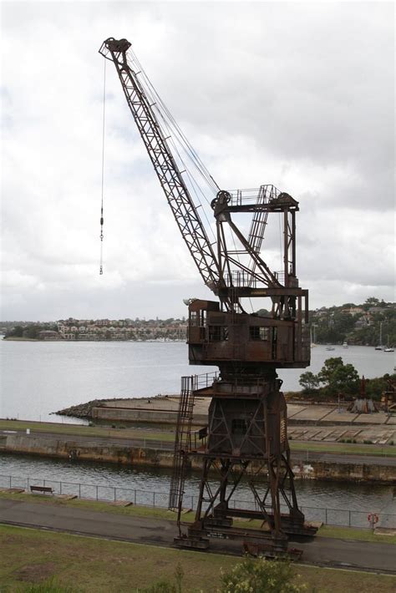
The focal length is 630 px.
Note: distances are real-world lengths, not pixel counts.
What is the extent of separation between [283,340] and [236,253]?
16.8ft

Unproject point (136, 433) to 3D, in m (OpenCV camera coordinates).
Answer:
(-5.33, 11.92, 54.41)

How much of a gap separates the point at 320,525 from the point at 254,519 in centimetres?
287

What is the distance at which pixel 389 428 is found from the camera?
5697 centimetres

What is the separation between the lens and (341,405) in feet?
239

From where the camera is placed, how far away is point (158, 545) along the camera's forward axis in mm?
23906

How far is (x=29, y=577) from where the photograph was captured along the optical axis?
20422 millimetres

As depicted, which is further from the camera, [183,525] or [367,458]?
[367,458]

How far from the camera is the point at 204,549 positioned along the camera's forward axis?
934 inches

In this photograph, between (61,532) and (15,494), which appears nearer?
(61,532)

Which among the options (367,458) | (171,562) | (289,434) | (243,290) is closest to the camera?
(171,562)

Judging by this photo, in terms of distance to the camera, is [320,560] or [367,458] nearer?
[320,560]

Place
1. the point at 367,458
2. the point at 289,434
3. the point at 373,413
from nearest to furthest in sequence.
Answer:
the point at 367,458 → the point at 289,434 → the point at 373,413

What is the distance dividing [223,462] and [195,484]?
16720 mm

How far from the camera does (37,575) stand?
810 inches

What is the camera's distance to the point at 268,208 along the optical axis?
2697 centimetres

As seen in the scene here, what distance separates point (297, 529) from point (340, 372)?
54456mm

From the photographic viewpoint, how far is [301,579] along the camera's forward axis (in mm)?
20531

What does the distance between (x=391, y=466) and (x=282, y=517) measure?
16.9 meters

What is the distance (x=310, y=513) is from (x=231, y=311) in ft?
47.9

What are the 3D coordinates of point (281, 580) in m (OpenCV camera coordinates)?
(1.86, 6.35, 14.04)

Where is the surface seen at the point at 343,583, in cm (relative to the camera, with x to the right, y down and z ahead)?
(466, 918, 2006)

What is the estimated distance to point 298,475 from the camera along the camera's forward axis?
41.7 meters
